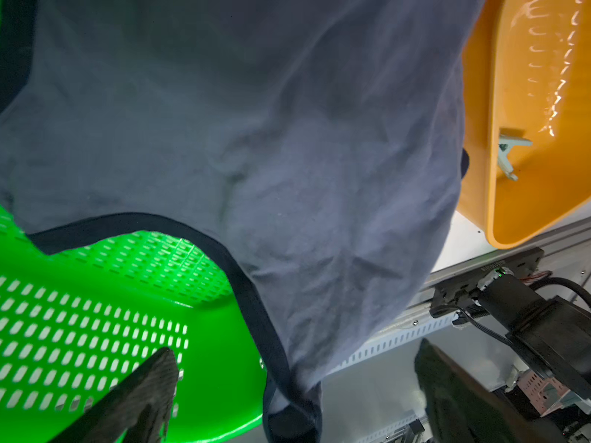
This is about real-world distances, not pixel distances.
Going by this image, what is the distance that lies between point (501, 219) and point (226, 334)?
31.3cm

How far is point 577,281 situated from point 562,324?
34.6 centimetres

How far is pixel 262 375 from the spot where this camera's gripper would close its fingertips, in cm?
13.9

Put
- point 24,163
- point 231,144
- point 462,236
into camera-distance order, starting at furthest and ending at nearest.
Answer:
1. point 462,236
2. point 24,163
3. point 231,144

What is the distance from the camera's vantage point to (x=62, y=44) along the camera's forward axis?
11.7 centimetres

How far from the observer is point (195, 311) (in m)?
0.251

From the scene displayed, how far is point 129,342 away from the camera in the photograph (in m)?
0.200

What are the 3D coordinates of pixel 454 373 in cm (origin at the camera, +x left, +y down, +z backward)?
(-4.9, 4.3, -7.6)

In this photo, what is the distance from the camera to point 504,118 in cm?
24.6

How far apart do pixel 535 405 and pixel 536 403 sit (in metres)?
0.010

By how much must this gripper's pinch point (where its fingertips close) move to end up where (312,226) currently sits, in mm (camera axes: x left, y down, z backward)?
(-9, -47, -52)

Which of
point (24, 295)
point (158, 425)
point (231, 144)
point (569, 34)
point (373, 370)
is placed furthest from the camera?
point (373, 370)

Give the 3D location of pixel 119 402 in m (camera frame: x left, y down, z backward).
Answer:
(0.048, 0.046, -0.069)

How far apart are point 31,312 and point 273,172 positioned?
0.188 m

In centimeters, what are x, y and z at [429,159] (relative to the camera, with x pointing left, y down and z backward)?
(-6.6, -2.9, -12.1)

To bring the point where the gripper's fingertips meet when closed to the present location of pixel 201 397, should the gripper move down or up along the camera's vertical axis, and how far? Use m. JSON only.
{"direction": "down", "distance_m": 0.083}

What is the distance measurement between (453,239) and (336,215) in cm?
26.1

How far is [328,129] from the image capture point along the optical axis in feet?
0.384

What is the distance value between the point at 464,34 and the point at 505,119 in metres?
0.209

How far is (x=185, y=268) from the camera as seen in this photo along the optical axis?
0.229 metres

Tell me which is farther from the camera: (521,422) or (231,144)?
(231,144)

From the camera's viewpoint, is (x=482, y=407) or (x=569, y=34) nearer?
(x=482, y=407)

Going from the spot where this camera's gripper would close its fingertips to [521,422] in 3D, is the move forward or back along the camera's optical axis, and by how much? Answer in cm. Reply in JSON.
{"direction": "back", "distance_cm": 3.6}

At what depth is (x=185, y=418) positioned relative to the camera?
0.186 metres

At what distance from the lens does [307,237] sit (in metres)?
0.152

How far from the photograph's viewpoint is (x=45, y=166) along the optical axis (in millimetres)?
149

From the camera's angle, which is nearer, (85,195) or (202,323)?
(85,195)
